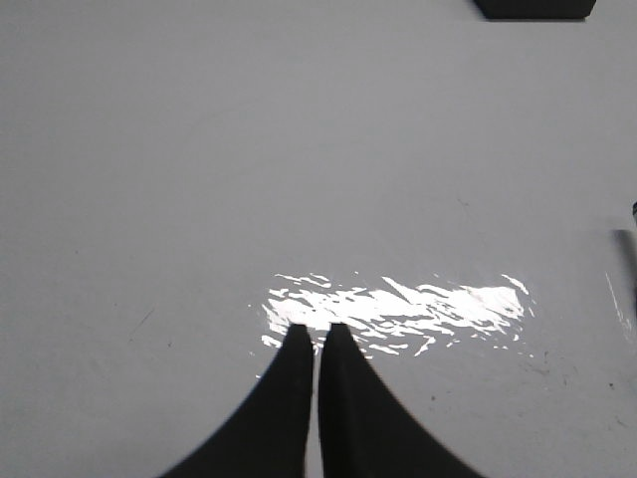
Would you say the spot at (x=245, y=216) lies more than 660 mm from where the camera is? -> nope
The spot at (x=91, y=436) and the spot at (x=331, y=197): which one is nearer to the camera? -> the spot at (x=91, y=436)
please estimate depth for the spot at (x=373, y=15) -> roughly 447 mm
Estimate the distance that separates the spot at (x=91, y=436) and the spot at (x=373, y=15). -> roughly 391 mm
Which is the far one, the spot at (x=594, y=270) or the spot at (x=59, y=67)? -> the spot at (x=59, y=67)
